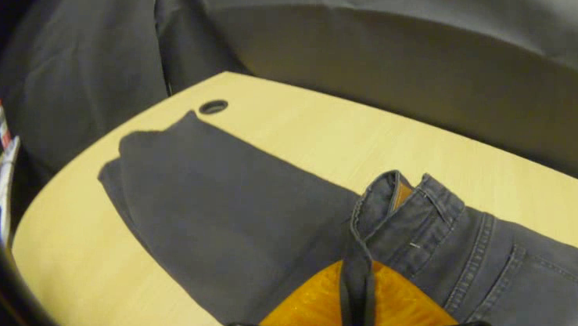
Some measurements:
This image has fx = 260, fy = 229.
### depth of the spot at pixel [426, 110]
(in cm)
37.8

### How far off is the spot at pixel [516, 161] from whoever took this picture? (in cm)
28.9

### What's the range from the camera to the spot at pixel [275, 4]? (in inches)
14.2

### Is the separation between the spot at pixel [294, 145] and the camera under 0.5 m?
Yes

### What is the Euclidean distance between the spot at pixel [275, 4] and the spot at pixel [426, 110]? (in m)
0.345

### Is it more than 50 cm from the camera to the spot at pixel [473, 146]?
No

